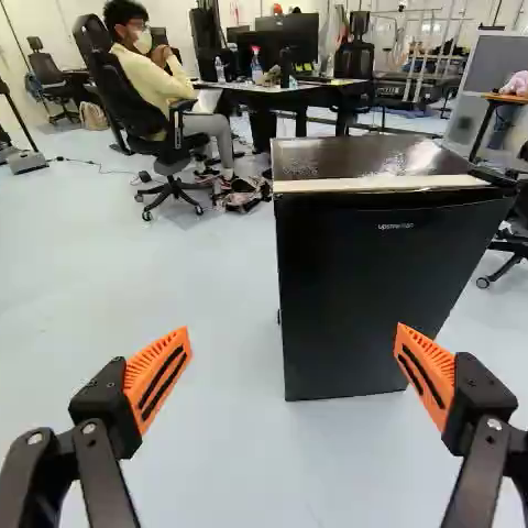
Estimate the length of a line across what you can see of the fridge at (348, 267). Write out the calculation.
Actual span ~ 45.2 cm
Edge pixels: (278, 270), (478, 262)
Span in the image = sqrt((478 - 278)**2 + (270 - 262)**2) = 200 px
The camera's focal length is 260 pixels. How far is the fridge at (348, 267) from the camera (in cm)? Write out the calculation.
Distance = focal length * actual span / span in the image = 260 * 45.2 / 200 = 58.8 cm
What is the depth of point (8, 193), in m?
2.600
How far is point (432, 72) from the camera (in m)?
5.211
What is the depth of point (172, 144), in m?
1.662
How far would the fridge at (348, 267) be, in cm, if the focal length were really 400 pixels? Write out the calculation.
Distance = focal length * actual span / span in the image = 400 * 45.2 / 200 = 90.4 cm
